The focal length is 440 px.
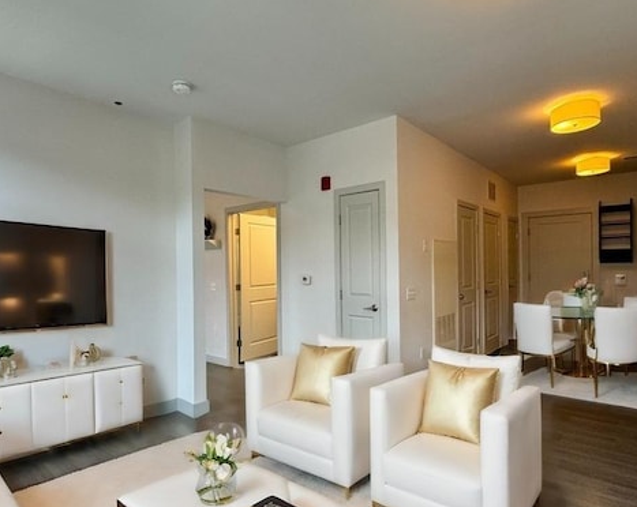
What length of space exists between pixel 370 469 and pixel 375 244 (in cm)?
248

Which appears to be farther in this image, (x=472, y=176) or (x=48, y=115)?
(x=472, y=176)

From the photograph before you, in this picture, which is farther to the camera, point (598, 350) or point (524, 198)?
point (524, 198)

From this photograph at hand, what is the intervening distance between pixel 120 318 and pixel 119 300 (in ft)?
0.54

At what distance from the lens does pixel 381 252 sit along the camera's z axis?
4530 millimetres

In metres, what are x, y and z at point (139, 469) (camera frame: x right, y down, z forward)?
(-1.21, 1.47, 2.78)

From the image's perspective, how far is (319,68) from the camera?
3.31m

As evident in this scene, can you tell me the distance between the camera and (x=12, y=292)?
10.2 ft

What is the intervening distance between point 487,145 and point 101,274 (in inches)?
182

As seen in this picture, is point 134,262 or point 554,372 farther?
point 554,372

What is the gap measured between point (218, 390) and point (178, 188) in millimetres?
2311

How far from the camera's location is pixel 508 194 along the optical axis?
782 centimetres

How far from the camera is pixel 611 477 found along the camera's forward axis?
2831mm

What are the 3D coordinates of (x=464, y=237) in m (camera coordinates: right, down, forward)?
(1.91, -0.19, 6.00)

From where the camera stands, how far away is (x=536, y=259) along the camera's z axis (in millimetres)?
8208

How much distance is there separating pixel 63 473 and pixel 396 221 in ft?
11.4

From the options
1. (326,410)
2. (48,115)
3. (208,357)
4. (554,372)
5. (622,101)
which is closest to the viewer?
(326,410)

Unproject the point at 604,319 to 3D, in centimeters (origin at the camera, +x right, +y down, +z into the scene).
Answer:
(286, 68, 462)

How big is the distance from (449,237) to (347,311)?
1.67 m

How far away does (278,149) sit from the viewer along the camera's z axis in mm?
5202

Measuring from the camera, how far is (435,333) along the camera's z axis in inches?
199

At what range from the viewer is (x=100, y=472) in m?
2.72

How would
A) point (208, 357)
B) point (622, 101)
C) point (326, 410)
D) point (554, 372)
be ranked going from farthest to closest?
point (208, 357)
point (554, 372)
point (622, 101)
point (326, 410)
